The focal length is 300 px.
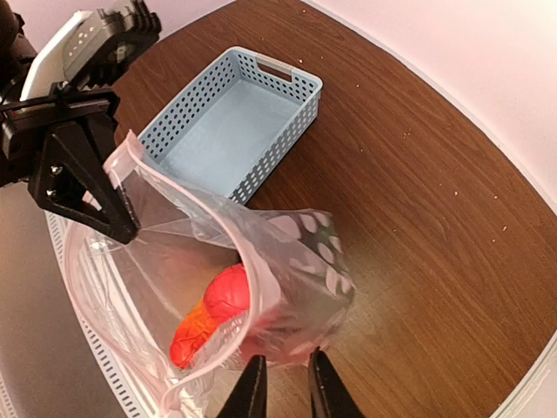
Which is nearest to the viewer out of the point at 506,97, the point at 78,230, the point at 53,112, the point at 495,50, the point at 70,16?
the point at 53,112

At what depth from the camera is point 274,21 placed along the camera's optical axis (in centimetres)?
64.7

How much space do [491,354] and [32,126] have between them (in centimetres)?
58.4

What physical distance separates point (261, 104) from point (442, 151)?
13.77 inches

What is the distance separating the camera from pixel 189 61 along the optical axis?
62.1cm

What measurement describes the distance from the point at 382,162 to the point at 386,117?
10.1cm

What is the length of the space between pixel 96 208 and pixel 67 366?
469mm

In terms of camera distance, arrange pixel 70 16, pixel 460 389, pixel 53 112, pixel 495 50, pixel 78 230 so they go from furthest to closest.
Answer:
pixel 70 16
pixel 495 50
pixel 460 389
pixel 78 230
pixel 53 112

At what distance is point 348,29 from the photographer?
0.61 meters

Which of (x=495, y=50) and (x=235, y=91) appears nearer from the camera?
(x=495, y=50)

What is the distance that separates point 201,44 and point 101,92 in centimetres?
57.7

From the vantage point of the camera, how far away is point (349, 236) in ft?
1.44

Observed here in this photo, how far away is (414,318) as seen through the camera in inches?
15.10

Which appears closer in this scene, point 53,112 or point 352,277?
point 53,112

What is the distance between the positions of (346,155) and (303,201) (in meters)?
0.11

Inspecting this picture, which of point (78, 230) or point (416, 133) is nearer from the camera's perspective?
point (78, 230)

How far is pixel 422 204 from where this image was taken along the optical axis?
44.4 cm

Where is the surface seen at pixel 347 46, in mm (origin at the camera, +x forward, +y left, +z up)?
(589, -146, 362)

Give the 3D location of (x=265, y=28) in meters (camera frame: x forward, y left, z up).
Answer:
(0.638, 0.042, 0.442)

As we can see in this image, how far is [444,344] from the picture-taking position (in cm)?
36.3

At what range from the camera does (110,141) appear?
16.3cm

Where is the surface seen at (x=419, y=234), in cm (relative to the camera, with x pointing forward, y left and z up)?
(42.7, -21.4, -4.3)

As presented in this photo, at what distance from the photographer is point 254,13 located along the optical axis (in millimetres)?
671
